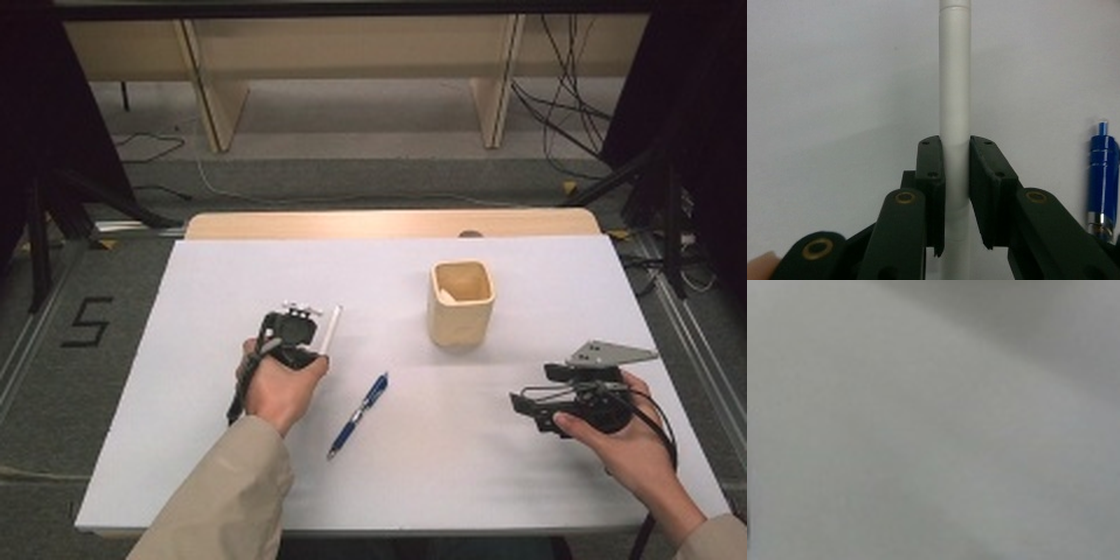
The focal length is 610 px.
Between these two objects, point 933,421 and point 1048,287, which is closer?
point 933,421

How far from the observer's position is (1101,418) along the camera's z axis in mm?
173

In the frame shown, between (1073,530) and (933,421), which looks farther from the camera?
(933,421)

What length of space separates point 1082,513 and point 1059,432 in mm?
25

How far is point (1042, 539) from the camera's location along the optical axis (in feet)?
0.507

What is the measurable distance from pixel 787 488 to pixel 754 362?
0.158 ft

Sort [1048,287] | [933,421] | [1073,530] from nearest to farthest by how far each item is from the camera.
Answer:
[1073,530] < [933,421] < [1048,287]

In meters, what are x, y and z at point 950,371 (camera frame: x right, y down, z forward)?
(0.005, -0.015, 0.185)

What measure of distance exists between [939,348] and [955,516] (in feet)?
0.186

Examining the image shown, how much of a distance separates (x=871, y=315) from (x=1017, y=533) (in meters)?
0.087

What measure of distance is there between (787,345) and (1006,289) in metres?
0.074

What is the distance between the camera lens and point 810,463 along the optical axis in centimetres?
17.0

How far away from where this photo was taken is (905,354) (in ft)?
0.623

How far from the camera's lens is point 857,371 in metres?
0.187

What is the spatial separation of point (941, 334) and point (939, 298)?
16 millimetres

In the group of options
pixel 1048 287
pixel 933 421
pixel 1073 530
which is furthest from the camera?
pixel 1048 287

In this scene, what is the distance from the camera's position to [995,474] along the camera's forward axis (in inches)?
6.50

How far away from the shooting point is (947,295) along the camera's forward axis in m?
0.202

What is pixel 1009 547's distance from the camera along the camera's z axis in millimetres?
154

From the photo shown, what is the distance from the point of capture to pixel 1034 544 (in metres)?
0.154

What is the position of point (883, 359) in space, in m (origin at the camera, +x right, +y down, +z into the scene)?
(-0.016, -0.019, 0.189)

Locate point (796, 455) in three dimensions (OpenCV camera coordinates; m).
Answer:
(-0.039, 0.010, 0.172)
